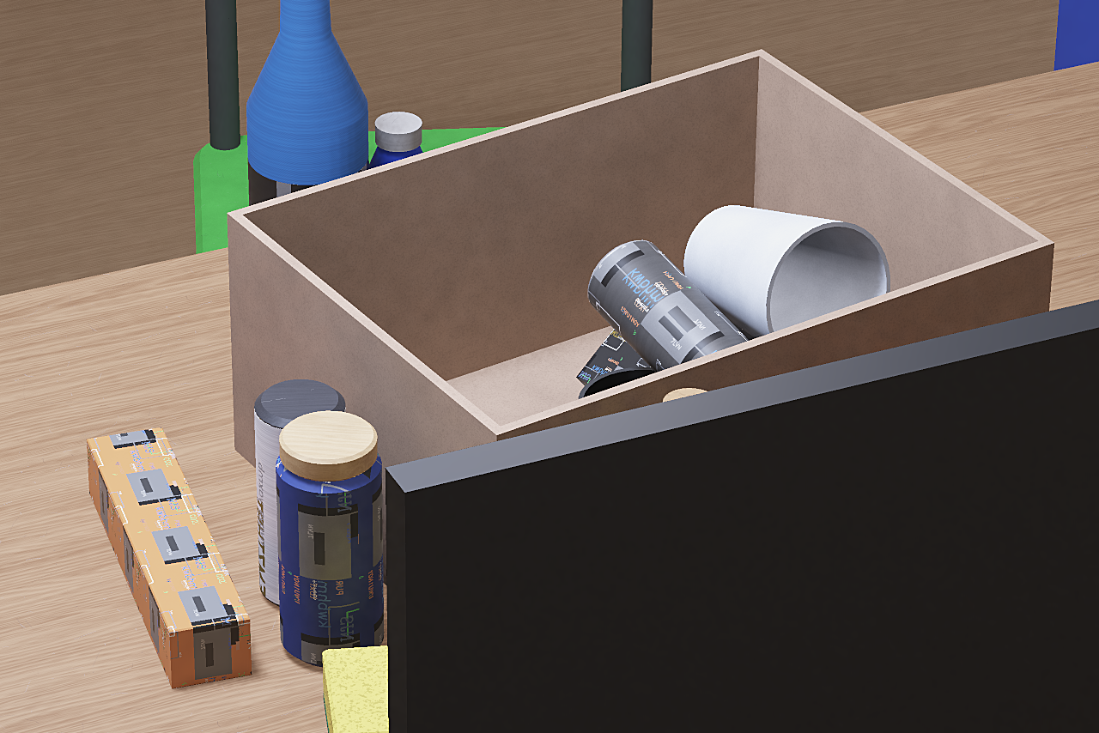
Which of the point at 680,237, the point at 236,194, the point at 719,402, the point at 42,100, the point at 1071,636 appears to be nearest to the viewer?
the point at 719,402

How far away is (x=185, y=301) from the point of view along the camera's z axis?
296.1 cm

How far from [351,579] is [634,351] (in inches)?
12.55

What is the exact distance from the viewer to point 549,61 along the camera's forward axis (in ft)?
17.316

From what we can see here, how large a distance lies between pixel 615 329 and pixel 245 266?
22.7 centimetres

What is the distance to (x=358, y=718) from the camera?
2.503m

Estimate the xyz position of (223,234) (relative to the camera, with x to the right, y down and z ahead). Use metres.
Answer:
(-0.290, -0.117, 3.994)

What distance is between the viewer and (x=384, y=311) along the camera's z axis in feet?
9.240

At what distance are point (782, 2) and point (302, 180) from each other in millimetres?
2682

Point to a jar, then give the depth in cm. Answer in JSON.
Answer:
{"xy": [330, 535], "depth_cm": 255.1}

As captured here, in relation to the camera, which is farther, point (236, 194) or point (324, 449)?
point (236, 194)

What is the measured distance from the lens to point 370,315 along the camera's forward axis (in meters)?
2.811

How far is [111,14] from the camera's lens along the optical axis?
17.625 ft

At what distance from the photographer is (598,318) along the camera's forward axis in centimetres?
292.5

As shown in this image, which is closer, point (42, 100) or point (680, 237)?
point (680, 237)

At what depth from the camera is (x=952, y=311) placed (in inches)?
105.21

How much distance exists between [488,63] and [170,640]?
108.45 inches

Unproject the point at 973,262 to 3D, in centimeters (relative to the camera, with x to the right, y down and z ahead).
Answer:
(26.1, -6.4, 276.2)
